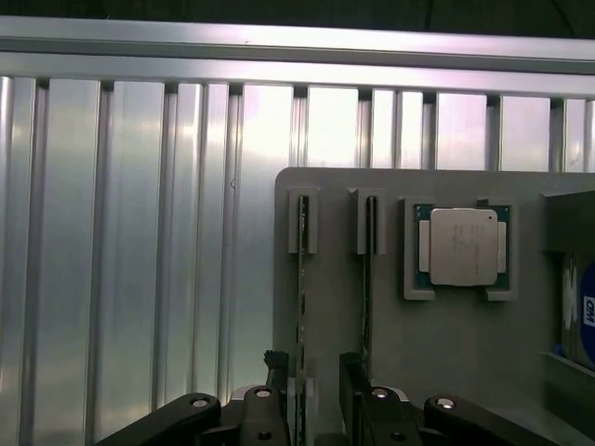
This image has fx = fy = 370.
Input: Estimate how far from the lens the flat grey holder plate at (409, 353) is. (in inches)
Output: 8.4
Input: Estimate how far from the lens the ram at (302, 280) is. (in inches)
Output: 7.9
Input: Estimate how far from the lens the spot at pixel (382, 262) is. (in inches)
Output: 8.4
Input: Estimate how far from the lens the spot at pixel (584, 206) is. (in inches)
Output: 7.4
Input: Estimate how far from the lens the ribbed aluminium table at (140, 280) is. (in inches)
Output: 8.7
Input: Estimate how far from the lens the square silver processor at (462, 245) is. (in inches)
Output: 7.9
